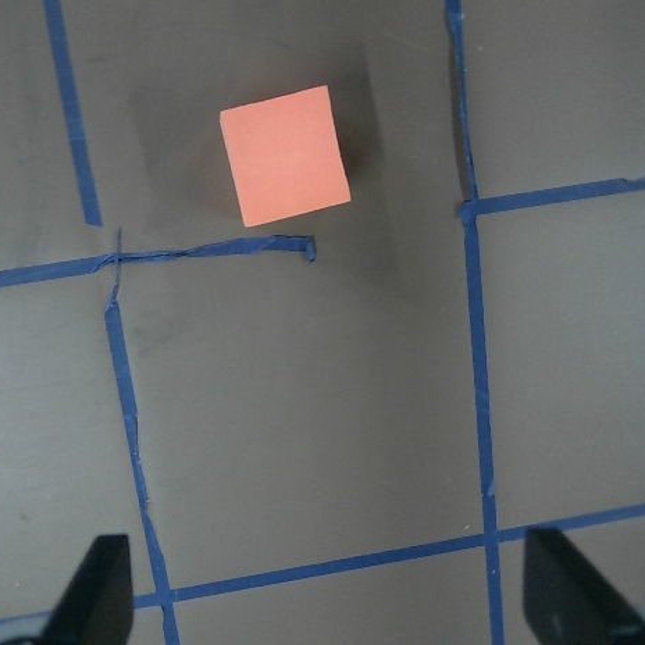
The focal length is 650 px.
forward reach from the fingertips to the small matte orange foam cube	19.7 cm
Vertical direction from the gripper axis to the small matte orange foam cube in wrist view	up
